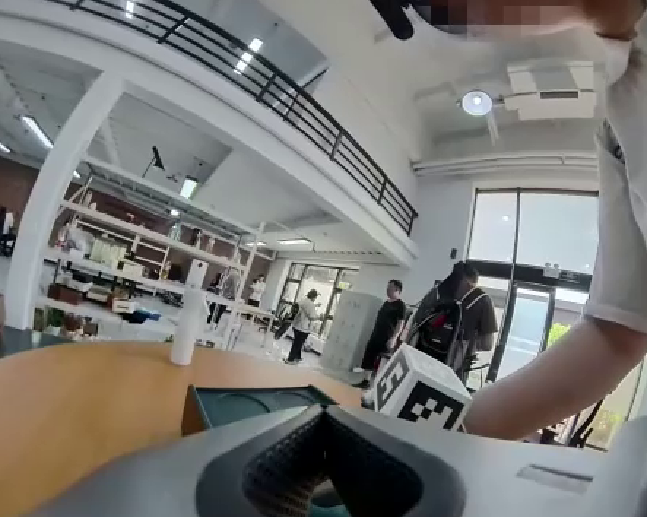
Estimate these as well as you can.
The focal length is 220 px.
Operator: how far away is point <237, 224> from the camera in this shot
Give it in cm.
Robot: 231.5 cm
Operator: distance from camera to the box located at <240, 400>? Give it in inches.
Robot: 10.5 in
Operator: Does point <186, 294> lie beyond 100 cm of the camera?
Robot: no
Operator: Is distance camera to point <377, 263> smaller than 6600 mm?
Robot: yes
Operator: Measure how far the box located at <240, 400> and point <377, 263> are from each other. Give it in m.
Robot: 5.082 m
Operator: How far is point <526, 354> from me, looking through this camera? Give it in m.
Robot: 2.684 m
